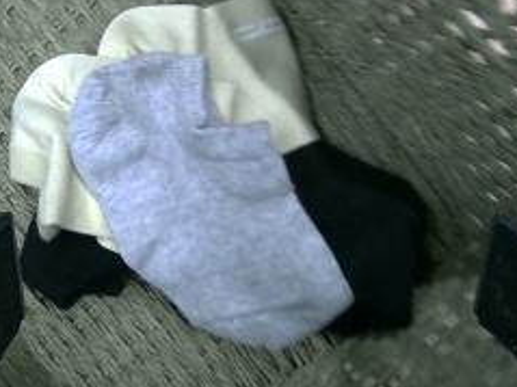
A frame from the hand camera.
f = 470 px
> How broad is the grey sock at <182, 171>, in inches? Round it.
about 3 in
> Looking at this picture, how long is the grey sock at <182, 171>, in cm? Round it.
about 13 cm
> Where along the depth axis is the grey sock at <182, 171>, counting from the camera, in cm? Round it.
about 19 cm
